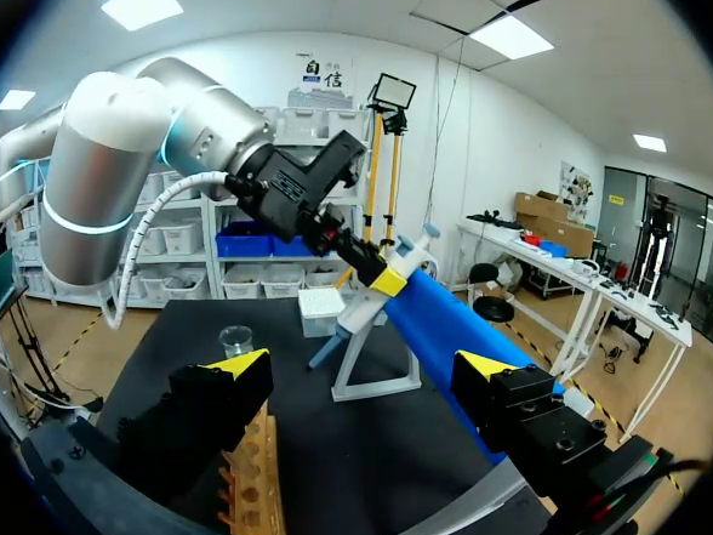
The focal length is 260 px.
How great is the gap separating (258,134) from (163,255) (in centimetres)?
202.8

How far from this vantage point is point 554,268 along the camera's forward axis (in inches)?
52.26

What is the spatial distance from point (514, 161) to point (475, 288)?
6.076ft

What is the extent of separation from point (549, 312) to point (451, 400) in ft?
9.540

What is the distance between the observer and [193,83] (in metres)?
0.159

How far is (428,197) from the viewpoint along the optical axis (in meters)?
2.508

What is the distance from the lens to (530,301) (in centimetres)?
245.0

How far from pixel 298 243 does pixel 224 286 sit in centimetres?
68.7

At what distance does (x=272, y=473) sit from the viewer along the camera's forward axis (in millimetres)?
240

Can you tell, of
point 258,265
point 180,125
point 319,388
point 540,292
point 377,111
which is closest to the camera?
point 180,125

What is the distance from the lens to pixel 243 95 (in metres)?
1.757

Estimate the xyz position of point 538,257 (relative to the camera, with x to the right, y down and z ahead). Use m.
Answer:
(1.267, -0.063, 1.453)

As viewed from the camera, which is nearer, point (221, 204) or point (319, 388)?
point (319, 388)

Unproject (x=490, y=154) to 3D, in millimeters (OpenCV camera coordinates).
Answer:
(1577, -1333, 2517)

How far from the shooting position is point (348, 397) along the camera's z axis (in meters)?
0.405

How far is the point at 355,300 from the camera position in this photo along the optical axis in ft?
0.927

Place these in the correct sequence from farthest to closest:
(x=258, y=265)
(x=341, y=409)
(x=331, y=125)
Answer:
(x=258, y=265)
(x=331, y=125)
(x=341, y=409)

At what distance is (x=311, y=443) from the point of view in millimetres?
315

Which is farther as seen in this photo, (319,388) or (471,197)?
(471,197)

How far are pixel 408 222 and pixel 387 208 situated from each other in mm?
298

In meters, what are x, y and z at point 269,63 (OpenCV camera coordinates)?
(-0.816, -1.861, 1.696)

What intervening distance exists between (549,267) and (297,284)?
1.821 metres

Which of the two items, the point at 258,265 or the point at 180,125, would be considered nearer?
the point at 180,125
